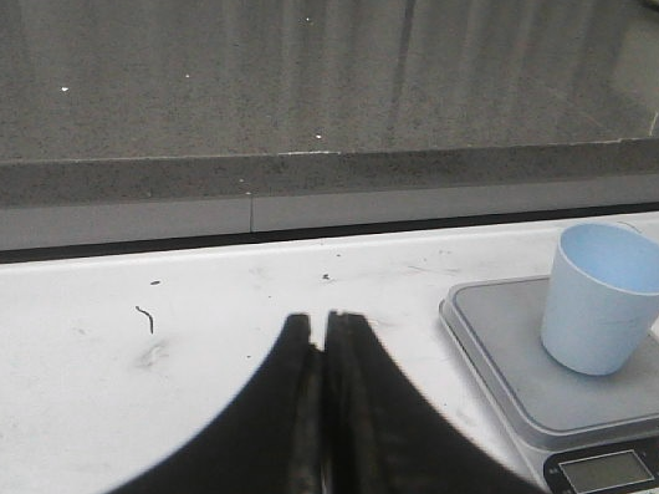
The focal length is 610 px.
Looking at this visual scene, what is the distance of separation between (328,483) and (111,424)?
346 mm

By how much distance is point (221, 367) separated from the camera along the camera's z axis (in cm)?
44.9

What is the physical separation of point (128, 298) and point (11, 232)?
0.12 m

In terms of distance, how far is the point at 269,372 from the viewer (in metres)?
0.10

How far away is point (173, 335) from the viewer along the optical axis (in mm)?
472

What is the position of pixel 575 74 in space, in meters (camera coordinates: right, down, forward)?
(0.315, -0.222, 0.779)

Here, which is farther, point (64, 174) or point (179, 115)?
point (179, 115)

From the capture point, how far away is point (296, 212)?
1.900 ft

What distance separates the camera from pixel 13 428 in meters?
0.39

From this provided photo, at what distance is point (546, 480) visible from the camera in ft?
1.23

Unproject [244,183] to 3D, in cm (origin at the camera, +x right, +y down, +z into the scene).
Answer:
(-7.5, -5.6, 53.7)

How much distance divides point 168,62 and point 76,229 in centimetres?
25.3

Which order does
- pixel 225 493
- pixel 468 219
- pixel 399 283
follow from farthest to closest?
pixel 468 219, pixel 399 283, pixel 225 493

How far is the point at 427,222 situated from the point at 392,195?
0.06 metres

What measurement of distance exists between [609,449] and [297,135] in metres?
0.35

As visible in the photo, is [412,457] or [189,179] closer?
[412,457]

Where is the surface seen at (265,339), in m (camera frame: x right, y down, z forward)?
(-0.050, 0.071, 0.477)

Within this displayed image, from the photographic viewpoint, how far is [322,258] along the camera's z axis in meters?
0.57

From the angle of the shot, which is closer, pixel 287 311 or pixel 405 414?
pixel 405 414

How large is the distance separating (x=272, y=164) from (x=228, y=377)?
189mm

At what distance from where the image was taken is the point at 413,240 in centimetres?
60.7

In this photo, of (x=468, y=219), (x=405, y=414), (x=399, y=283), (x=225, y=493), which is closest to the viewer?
(x=225, y=493)

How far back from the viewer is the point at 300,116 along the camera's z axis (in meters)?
0.60
